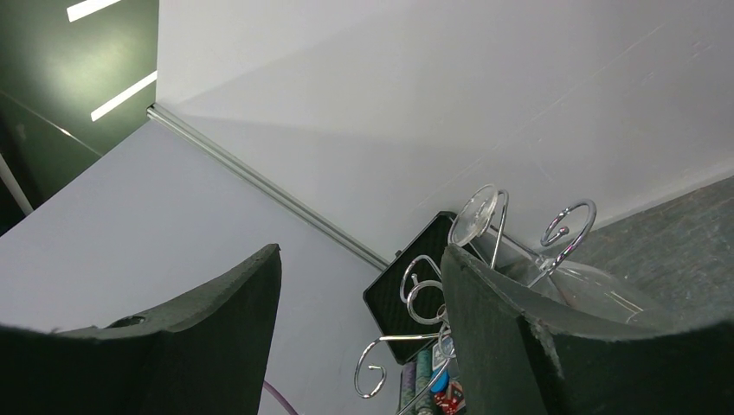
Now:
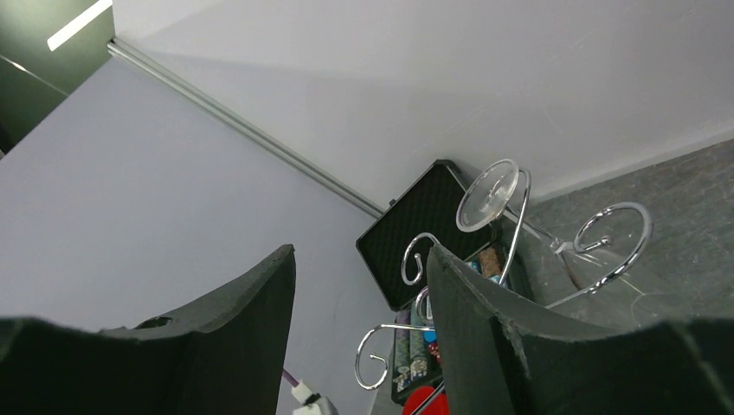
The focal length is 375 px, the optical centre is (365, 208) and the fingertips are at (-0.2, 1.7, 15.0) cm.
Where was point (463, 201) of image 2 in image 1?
[454, 225]
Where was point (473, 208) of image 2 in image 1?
[461, 229]
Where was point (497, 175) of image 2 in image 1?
[482, 198]
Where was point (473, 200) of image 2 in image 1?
[463, 222]
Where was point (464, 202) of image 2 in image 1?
[455, 225]
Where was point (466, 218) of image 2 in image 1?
[456, 237]
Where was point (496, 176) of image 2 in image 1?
[482, 200]
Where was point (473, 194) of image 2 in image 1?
[462, 218]
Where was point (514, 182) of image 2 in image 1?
[493, 202]
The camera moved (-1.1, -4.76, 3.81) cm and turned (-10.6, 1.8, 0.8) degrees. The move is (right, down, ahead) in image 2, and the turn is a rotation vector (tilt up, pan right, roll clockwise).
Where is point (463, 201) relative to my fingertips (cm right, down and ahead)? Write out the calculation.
Match in image 1: (454, 225)
Lens distortion: small
Without the rotation = (454, 225) rotated by (10.6, -1.8, -0.8) degrees = (442, 154)
Shift in y = 154 - 201 = -47 px
Pixels from centre = 154 - 208 = -54 px
Depth = (focal length × move down - pixels from centre × move ahead) / shift = (375 × (-4.76) - (-54) × 3.81) / (-47) = (-1785 - (-205.74)) / (-47) = -1579.26 / (-47) = 33.6 cm
Right of the camera = (x - centre x) × depth / focal length = (463 - 365) × 33.6 / 375 = 8.8 cm
Down from the camera = (y - centre y) × depth / focal length = (201 - 208) × 33.6 / 375 = -0.6 cm
From the fingertips = (right, down, depth) - fingertips = (8.8, -0.6, 33.6) - (-0.2, 1.7, 15.0) = (9.0, -2.3, 18.6) cm
Between the fingers? no
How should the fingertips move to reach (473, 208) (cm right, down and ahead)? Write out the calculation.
Match in image 1: (461, 229)
Lens distortion: small
Without the rotation = (461, 229) rotated by (10.6, -1.8, -0.8) degrees = (449, 158)
Shift in y = 158 - 208 = -50 px
Pixels from centre = 158 - 208 = -50 px
Depth = (focal length × move down - pixels from centre × move ahead) / shift = (375 × (-4.76) - (-50) × 3.81) / (-50) = (-1785 - (-190.5)) / (-50) = -1594.5 / (-50) = 31.9 cm
Right of the camera = (x - centre x) × depth / focal length = (473 - 365) × 31.9 / 375 = 9.2 cm
Down from the camera = (y - centre y) × depth / focal length = (208 - 208) × 31.9 / 375 = 0.0 cm
From the fingertips = (right, down, depth) - fingertips = (9.2, 0.0, 31.9) - (-0.2, 1.7, 15.0) = (9.4, -1.7, 16.9) cm
Between the fingers? no
